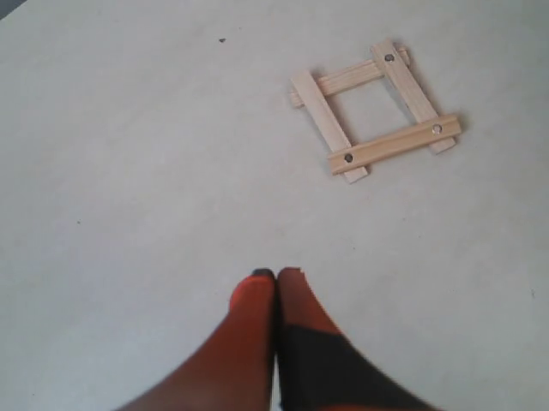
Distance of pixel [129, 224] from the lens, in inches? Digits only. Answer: 15.1
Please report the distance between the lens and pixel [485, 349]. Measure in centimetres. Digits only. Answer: 31.3
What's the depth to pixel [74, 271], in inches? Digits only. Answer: 15.0
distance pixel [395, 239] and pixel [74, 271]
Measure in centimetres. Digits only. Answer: 28.1
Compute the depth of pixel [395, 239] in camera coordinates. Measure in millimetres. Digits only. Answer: 342
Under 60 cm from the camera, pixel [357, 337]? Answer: yes
